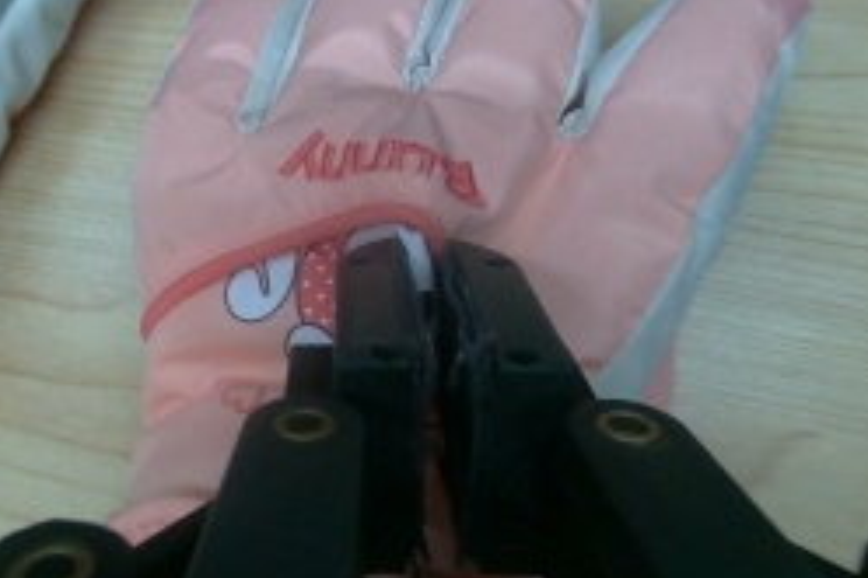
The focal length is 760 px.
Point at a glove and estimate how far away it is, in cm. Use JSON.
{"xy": [400, 92], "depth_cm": 12.1}
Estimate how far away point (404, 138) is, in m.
0.111
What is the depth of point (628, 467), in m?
0.065
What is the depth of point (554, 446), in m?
0.074
